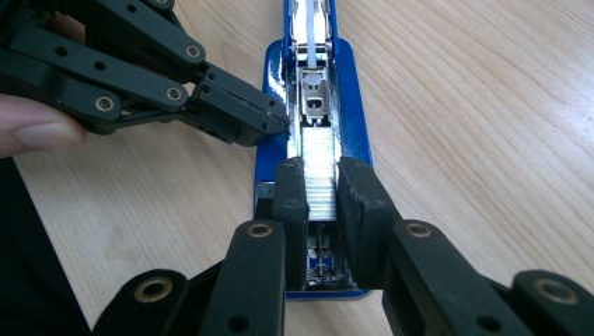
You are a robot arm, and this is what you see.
Which has the lower depth value, the spot at pixel <45, 112> or the spot at pixel <93, 272>? Answer in a sentence. The spot at pixel <45, 112> is nearer the lens.
Depth to the spot at pixel <23, 240>, please. A rough figure will do. Tell me briefly. Maybe 9 inches.
what is distance of the spot at pixel <60, 105> to the camera
A rough figure will do. Tell me briefly. Roughly 3 inches from the viewpoint.
How far back from the lens is the spot at pixel <17, 234>? A rough figure will do. Answer in a sentence. I'd say 9 inches.
what is distance of the spot at pixel <147, 128> to the camera
A rough figure will do. Answer in a sentence. The depth is 6 inches.
